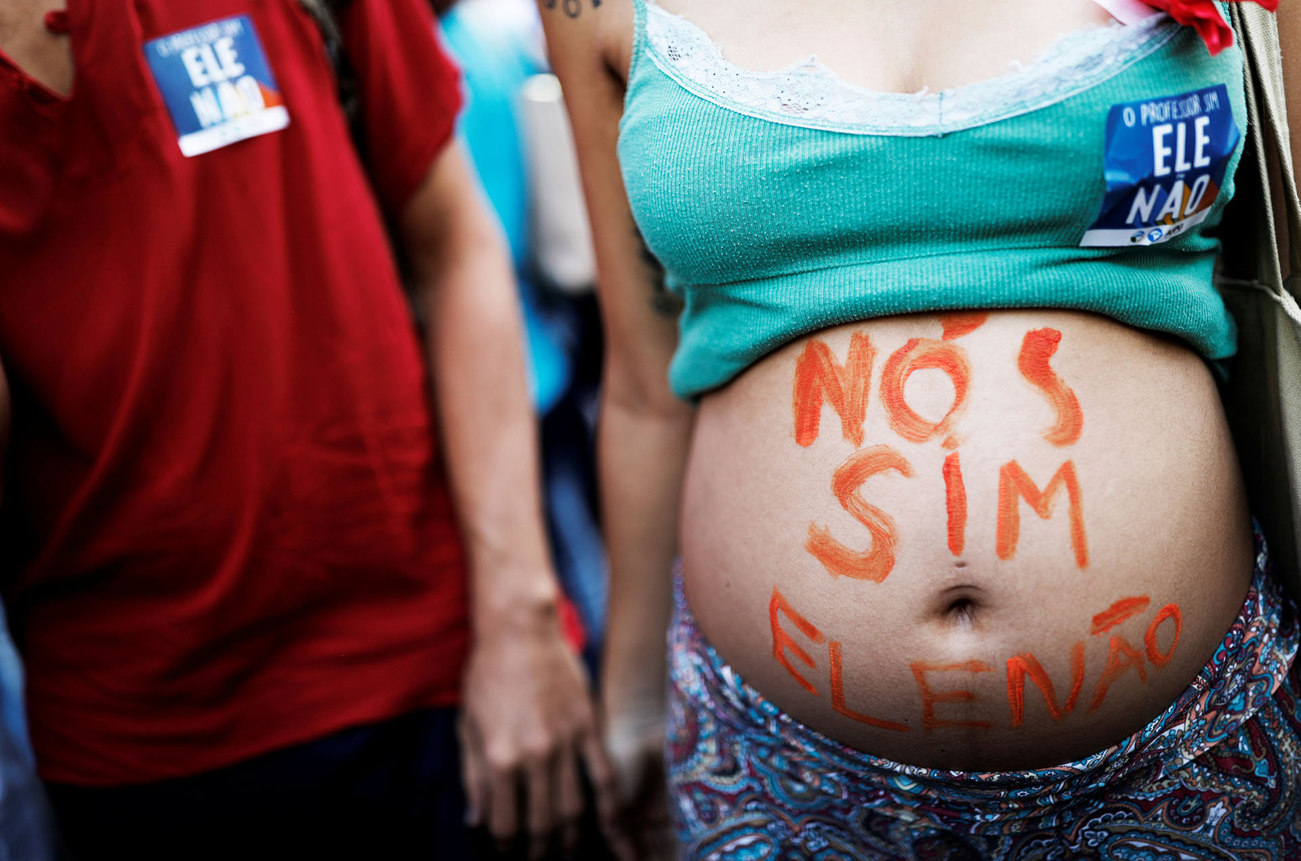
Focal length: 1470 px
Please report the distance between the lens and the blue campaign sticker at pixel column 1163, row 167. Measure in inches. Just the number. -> 33
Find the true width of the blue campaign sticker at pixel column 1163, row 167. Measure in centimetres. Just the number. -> 8
